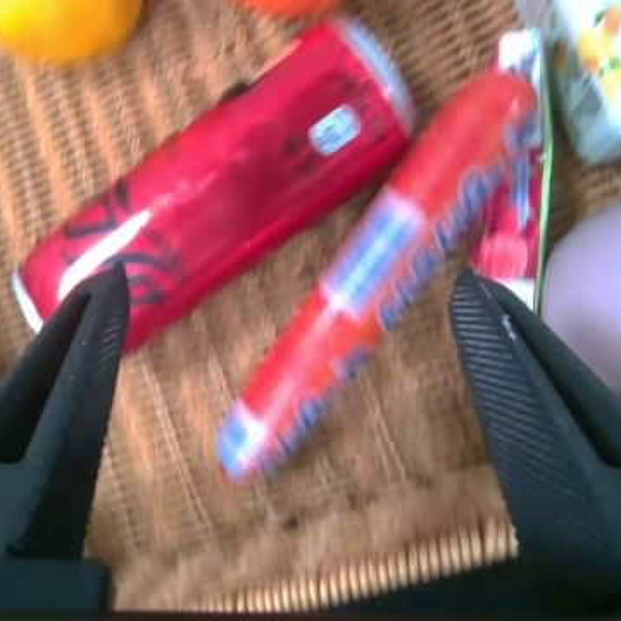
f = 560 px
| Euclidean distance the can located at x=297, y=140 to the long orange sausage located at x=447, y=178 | 50 millimetres |
